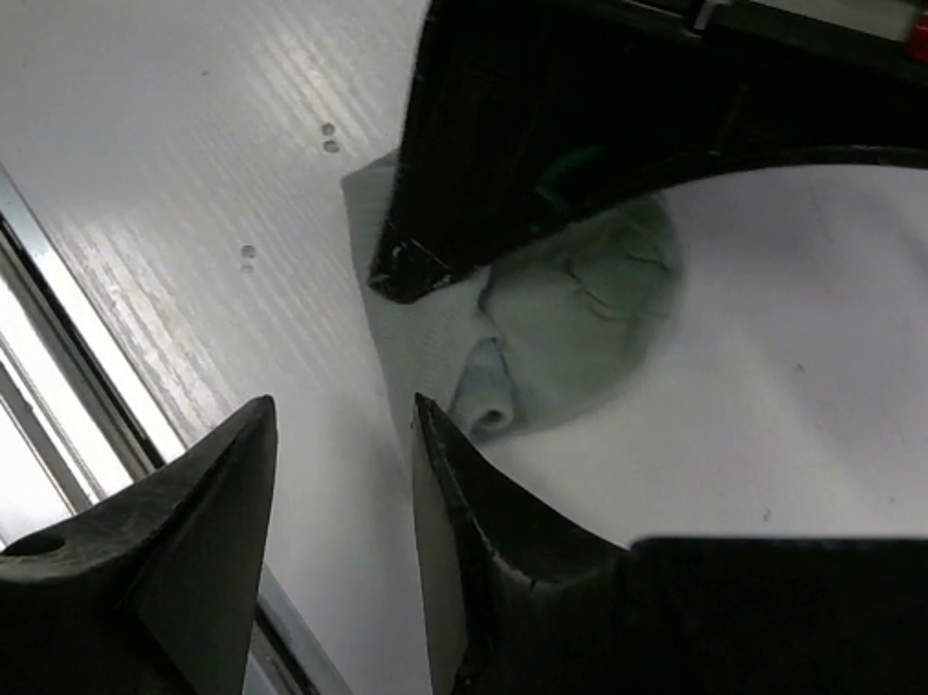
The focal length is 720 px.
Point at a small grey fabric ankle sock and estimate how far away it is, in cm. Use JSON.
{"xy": [538, 338], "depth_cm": 20.2}
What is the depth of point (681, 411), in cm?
20.4
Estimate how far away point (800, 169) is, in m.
0.21
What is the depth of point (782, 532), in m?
0.20
